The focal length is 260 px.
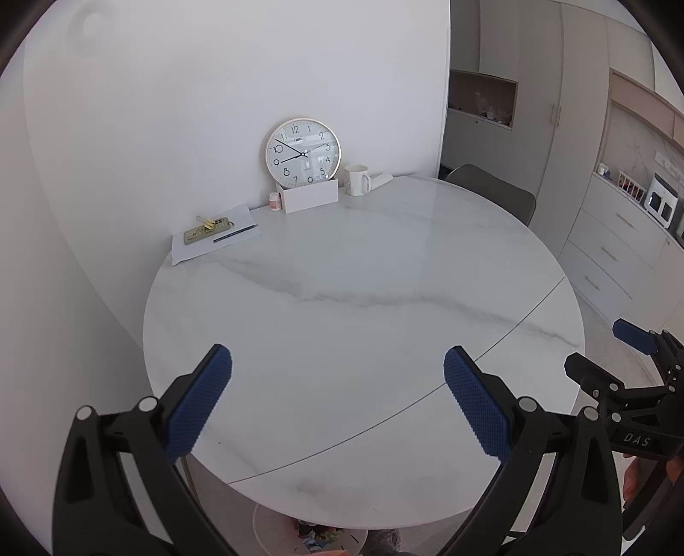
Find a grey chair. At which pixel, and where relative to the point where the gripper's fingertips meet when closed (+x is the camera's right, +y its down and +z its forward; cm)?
(496, 193), offset (69.7, -41.3, 82.3)

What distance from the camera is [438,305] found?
550 millimetres

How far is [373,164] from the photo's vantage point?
1.024 metres

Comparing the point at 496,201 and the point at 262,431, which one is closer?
the point at 262,431

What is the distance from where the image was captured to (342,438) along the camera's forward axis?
0.355 metres

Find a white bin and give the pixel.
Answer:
(274, 533)

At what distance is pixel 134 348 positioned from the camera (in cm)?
94.2

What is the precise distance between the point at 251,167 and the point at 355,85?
0.482 m

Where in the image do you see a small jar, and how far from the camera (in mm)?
(274,201), 850 mm

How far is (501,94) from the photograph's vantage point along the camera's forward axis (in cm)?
160.8

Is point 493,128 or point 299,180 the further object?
point 493,128

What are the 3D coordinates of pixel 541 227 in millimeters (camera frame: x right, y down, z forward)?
(1758, -453, 1737)

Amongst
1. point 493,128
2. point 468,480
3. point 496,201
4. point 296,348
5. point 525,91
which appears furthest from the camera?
point 493,128

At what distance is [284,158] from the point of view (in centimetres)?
80.9

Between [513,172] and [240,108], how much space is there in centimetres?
221.0

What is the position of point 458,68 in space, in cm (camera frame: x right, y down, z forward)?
(126.8, -219.6, 185.1)

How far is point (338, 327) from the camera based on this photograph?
1.692 ft

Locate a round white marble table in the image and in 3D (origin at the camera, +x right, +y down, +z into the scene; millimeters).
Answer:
(364, 308), at (57, 60, 550)

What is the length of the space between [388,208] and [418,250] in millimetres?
246

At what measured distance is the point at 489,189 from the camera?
977 mm

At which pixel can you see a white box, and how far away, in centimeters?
(310, 197), 85.2 centimeters

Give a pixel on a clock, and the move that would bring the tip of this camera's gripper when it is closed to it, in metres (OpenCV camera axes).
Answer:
[302, 153], offset (-0.114, -0.464, 0.688)

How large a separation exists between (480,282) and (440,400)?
0.346 m
